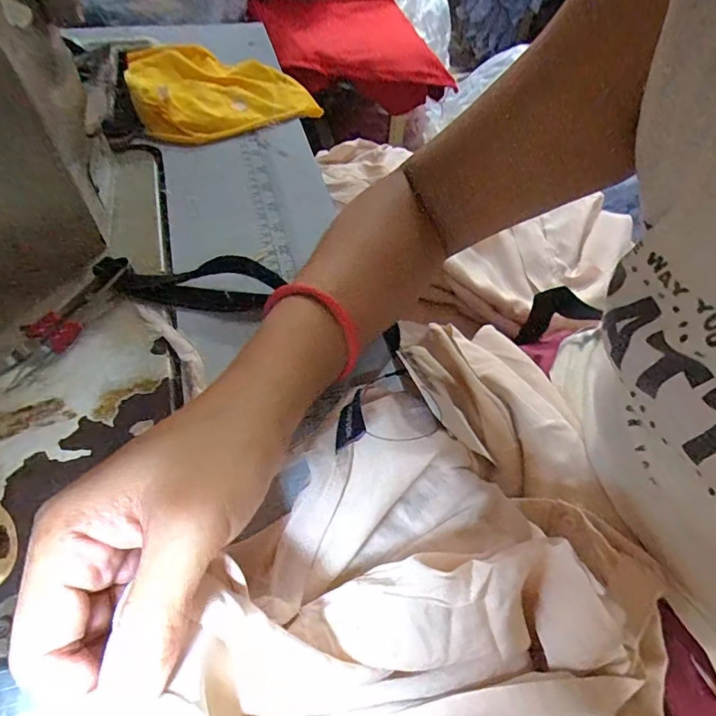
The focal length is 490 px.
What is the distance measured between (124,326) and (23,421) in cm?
7.5

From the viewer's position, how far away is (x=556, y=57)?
0.790 feet

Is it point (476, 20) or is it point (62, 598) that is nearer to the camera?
point (62, 598)

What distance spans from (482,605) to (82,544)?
0.476 ft

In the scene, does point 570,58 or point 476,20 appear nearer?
point 570,58

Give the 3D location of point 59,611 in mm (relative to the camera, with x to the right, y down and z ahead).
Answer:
(-87, 74, 143)

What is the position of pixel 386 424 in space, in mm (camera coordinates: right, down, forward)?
(15, 34, 253)

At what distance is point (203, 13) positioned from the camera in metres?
0.959

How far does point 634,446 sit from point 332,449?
0.552ft

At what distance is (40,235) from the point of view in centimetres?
31.0

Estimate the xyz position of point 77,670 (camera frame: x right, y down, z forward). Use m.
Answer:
(-0.081, 0.091, 0.143)

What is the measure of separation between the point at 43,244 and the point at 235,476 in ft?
0.827

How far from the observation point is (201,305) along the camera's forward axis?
1.038 ft

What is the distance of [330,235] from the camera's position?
0.296 metres

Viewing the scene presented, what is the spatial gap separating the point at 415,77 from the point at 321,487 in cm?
109.6

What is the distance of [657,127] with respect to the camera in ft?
0.643

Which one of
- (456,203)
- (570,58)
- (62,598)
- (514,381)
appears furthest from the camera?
(514,381)

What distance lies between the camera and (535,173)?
29.0cm

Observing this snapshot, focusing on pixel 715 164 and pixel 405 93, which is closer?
pixel 715 164

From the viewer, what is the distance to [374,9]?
1.332 metres

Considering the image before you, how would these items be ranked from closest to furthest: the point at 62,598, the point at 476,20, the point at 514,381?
the point at 62,598 → the point at 514,381 → the point at 476,20

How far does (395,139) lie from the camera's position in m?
1.383

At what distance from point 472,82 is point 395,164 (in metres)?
1.251
